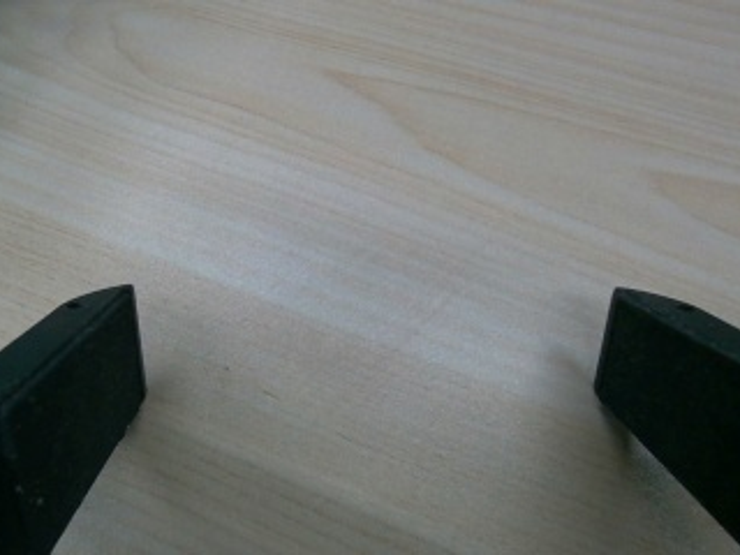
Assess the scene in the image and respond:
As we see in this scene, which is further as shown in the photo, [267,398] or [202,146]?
[202,146]

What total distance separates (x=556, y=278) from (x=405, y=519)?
79mm

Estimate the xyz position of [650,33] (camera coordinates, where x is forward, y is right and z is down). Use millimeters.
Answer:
(202, 107, -94)

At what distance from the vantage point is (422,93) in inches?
7.16

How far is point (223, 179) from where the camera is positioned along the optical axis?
0.526ft

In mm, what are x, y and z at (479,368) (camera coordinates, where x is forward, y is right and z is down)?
(138, 29, 24)

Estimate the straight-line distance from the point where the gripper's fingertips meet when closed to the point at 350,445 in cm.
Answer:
3.9

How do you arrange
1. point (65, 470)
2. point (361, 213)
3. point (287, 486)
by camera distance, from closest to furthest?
point (65, 470), point (287, 486), point (361, 213)

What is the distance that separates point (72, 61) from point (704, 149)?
0.227m

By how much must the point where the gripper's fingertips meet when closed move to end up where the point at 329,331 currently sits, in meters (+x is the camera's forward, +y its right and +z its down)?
(0.027, -0.010, 0.009)

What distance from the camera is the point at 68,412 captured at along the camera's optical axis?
0.068 m

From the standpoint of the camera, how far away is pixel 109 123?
0.168 meters

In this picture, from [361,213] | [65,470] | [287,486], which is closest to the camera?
[65,470]

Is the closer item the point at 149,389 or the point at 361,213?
the point at 149,389

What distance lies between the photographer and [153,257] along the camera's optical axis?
146 mm

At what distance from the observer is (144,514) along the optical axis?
116 mm

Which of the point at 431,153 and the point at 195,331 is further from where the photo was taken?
the point at 431,153

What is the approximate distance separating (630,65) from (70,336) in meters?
0.205

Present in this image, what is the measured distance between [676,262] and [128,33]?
0.685 feet

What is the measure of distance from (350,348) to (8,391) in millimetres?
90

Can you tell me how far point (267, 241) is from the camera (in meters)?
0.151

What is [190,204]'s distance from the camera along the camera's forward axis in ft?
0.510

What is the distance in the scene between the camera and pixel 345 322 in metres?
0.141

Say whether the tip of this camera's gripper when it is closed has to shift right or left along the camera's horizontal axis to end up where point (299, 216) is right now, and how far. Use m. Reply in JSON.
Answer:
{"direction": "left", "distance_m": 0.021}

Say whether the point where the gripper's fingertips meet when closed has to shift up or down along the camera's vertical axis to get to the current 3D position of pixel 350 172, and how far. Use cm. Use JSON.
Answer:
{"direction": "up", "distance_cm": 4.1}

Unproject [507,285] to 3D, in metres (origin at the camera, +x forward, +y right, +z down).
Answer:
(0.150, 0.039, 0.002)
